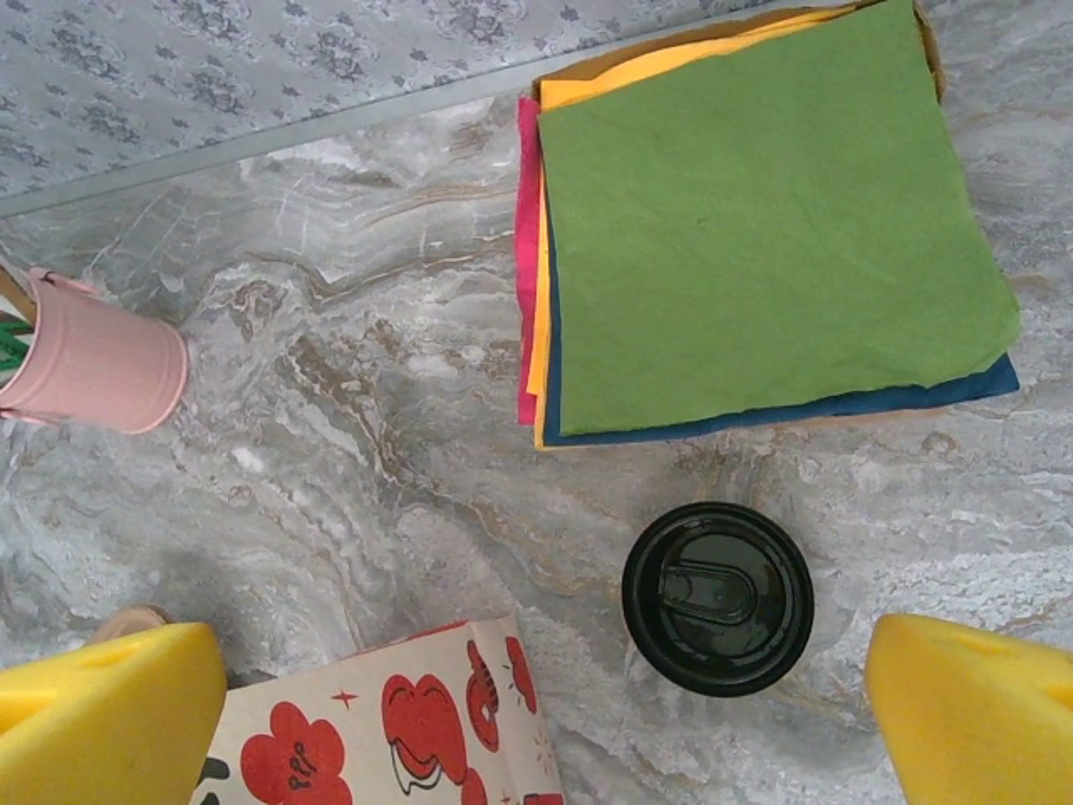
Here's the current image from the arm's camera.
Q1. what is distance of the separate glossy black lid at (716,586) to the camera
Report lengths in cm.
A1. 32.7 cm or so.

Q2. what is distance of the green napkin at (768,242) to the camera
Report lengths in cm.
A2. 31.8 cm or so.

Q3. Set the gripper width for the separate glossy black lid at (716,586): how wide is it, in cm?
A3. About 8.9 cm.

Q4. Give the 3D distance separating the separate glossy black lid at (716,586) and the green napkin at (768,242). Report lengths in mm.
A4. Around 172 mm.

